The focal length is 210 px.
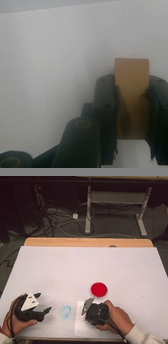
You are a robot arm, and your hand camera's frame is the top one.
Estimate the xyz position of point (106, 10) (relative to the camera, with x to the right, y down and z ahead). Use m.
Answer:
(0.013, -0.041, 0.115)

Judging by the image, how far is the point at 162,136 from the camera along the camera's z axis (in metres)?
0.074

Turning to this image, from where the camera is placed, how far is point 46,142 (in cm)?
10.9

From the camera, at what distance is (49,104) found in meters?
0.111

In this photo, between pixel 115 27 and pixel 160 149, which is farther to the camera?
pixel 115 27

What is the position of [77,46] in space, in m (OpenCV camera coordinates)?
(-0.003, -0.020, 0.113)

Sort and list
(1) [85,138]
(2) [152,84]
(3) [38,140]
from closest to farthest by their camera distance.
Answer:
(1) [85,138]
(2) [152,84]
(3) [38,140]

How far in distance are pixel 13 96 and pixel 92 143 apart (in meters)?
0.063

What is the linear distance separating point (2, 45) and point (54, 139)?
0.185 feet

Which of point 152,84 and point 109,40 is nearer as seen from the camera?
point 152,84

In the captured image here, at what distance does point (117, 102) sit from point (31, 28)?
63 millimetres

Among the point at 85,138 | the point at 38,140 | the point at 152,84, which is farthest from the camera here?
the point at 38,140

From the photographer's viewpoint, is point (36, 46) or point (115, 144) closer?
point (115, 144)

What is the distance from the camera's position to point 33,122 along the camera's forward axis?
11.0cm

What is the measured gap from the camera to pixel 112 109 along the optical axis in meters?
0.074

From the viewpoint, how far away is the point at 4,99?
0.368 ft

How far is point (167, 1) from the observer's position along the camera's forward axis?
114 millimetres

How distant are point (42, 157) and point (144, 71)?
5.3 cm

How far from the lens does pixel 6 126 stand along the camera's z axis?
4.37 inches

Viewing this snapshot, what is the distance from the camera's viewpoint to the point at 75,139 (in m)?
0.066

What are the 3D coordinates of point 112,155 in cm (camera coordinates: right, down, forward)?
(1.1, 2.8, 7.9)

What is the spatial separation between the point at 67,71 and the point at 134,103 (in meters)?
0.042

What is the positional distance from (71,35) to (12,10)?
34mm
